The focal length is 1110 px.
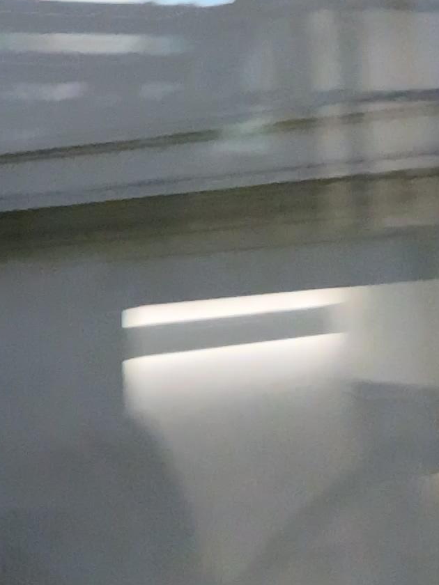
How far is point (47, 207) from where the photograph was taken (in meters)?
1.63

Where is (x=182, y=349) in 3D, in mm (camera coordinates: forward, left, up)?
(1596, 51, -80)

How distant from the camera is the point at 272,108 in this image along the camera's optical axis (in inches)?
60.9

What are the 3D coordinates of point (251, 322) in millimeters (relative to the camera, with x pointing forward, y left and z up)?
(1563, -44, -42)

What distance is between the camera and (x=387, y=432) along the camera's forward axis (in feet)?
5.05

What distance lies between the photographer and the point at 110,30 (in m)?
1.60

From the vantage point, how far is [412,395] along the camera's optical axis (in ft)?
5.02

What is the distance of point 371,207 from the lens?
153 cm

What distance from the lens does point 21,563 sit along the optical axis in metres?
1.67

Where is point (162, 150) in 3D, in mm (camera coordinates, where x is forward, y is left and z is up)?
(1554, 80, 199)

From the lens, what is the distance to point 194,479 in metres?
1.61

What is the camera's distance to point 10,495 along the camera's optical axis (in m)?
1.66
